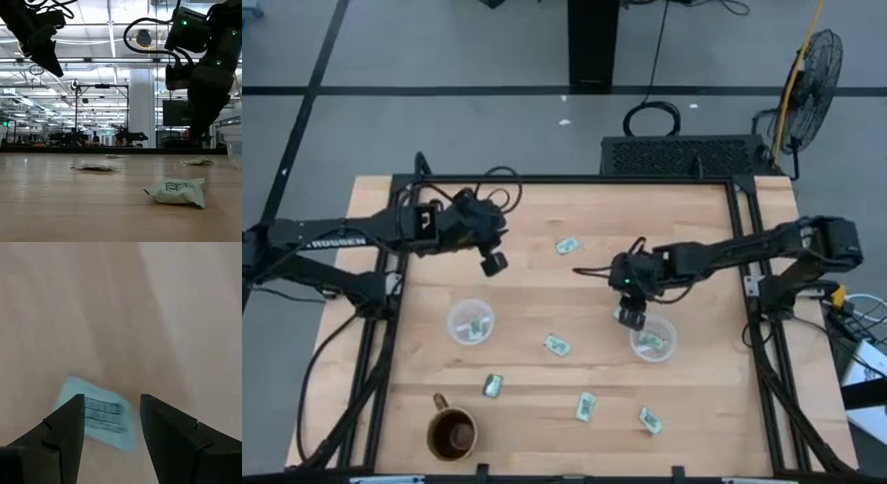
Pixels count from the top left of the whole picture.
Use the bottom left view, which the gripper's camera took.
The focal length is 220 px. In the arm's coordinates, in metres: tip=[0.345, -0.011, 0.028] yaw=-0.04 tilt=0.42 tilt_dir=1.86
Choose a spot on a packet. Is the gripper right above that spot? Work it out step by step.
Packet: pixel (99, 419)
Going straight down, the gripper lands at: (114, 394)
Offset right in the image ≈ -0.009 m
Offset up in the image ≈ -0.017 m
Image right, in the arm's axes = (cos(yaw), sin(yaw)) = (cos(-0.04), sin(-0.04)) = (0.999, -0.040)
Image up, in the arm's axes = (-sin(yaw), cos(yaw)) = (0.040, 0.999)
Move = offset right * image right + offset up * image up = -0.009 * (0.999, -0.040) + (-0.017) * (0.040, 0.999) = (-0.010, -0.017) m
Goal = tip + move = (0.345, -0.011) + (-0.010, -0.017) = (0.335, -0.028) m
Length of the move = sqrt((-0.010)^2 + (-0.017)^2) = 0.01972 m
Lined up (within 0.02 m)? 0.01972 < 0.02, so yes
